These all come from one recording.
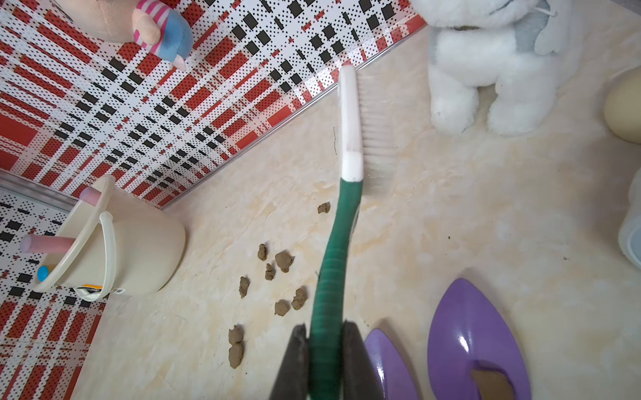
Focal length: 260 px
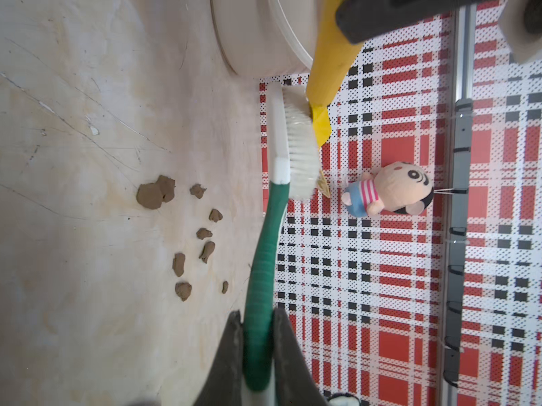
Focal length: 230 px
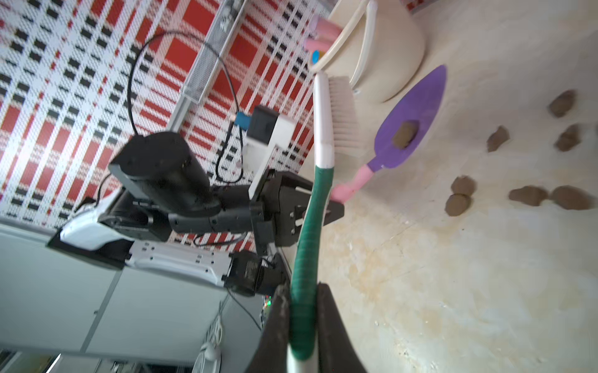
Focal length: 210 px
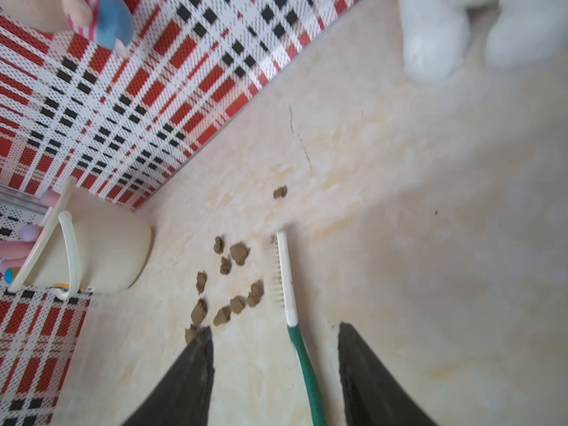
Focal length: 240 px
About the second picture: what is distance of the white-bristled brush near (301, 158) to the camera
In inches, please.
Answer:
5.0 inches
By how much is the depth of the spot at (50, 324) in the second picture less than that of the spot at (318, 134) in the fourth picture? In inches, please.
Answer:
7.0 inches
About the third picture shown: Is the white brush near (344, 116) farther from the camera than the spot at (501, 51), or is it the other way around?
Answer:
the spot at (501, 51)
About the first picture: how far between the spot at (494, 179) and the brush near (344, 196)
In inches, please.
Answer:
9.2 inches
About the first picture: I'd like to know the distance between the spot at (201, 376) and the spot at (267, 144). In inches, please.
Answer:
16.5 inches
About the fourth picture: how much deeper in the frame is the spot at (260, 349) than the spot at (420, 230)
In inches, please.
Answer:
2.0 inches
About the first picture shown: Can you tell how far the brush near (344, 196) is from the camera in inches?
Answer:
4.5 inches
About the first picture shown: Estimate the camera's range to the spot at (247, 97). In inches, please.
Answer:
23.3 inches
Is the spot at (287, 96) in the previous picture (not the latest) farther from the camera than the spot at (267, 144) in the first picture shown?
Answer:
yes
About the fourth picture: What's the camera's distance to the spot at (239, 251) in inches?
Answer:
12.7 inches
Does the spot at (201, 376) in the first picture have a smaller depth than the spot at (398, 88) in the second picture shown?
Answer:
yes
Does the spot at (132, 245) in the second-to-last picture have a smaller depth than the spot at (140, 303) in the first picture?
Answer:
yes
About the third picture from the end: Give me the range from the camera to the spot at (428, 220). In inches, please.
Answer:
22.7 inches
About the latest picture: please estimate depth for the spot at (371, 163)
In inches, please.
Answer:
10.0 inches
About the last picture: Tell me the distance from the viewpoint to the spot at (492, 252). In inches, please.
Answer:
6.6 inches
